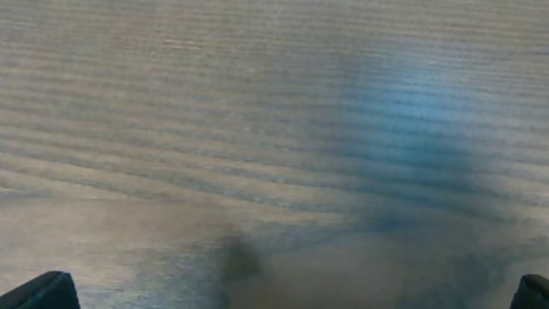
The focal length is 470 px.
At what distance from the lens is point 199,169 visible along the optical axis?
19.8cm

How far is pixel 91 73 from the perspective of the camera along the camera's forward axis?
0.22 m

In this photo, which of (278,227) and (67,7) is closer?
(278,227)

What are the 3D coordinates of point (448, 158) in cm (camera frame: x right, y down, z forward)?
(7.3, 0.2, 19.4)

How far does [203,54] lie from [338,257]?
0.369 ft

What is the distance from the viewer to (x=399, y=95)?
0.683 feet

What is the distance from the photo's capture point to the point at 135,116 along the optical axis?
0.21m

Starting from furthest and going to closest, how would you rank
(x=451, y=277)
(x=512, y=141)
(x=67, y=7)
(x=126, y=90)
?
1. (x=67, y=7)
2. (x=126, y=90)
3. (x=512, y=141)
4. (x=451, y=277)

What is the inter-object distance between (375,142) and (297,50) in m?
0.06

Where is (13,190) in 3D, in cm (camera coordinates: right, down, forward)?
(-10.7, 1.5, 19.7)

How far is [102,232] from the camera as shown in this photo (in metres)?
0.19

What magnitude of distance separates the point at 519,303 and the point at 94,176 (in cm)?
16.4

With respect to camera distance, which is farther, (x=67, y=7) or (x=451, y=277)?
(x=67, y=7)

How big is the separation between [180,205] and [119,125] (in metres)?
0.05

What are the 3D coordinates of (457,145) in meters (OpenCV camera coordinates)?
(0.077, -0.004, 0.196)

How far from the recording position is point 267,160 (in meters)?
0.20

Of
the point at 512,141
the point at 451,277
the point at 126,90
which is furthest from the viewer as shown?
the point at 126,90

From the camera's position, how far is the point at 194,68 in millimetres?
219

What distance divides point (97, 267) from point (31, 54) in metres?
0.11

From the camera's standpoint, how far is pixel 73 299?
99mm

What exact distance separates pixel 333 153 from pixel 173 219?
0.07m

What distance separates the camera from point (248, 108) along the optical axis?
209 millimetres

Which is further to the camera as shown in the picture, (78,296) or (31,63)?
(31,63)
